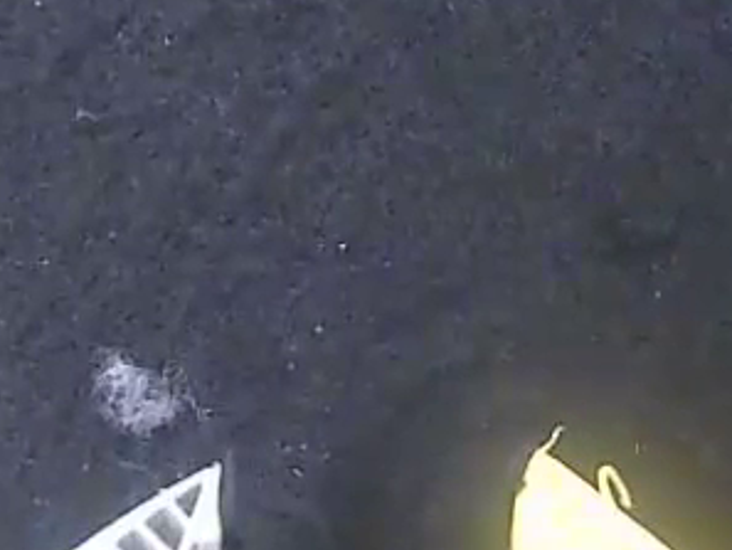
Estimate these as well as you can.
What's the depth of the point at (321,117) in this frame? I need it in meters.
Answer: Somewhere near 0.173 meters.
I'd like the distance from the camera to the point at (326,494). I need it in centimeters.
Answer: The camera is 15.9 centimeters from the point at (326,494).
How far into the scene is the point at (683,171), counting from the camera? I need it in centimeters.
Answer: Around 18.2 centimeters.
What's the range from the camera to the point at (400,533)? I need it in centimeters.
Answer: Approximately 16.0 centimeters.
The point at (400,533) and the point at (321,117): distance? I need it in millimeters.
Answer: roughly 64 millimeters
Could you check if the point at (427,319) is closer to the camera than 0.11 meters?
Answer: Nope
